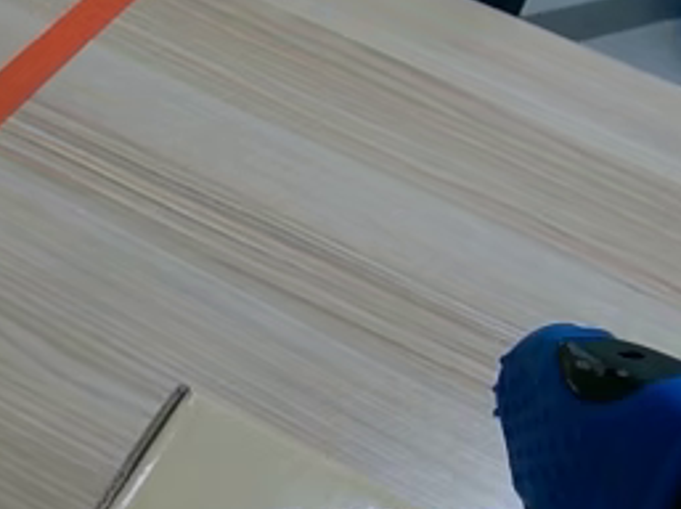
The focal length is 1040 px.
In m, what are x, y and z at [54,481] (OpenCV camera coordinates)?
(-0.091, 0.073, 0.319)

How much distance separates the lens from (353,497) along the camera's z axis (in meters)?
0.22

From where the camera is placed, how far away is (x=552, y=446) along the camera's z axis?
0.362 ft

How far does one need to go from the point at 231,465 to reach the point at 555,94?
1.118ft

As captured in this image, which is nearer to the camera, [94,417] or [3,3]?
[94,417]

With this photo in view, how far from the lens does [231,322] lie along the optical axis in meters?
0.38

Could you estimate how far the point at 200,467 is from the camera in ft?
0.72

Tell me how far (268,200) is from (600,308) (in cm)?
13.7

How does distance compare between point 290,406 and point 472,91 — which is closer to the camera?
point 290,406

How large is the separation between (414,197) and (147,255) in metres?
0.12

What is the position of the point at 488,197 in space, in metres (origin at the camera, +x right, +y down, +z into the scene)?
(0.061, -0.023, 0.457)

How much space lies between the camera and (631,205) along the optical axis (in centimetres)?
47.5

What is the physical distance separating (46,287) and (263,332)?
0.08 meters

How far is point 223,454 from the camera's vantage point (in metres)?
0.22

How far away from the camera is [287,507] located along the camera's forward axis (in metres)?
0.22

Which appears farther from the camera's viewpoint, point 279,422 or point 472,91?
point 472,91

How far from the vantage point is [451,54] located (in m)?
0.52

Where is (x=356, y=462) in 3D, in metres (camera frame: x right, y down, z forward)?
(0.005, 0.071, 0.353)

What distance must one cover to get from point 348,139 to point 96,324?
0.15m

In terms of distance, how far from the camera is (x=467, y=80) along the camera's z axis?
20.05 inches
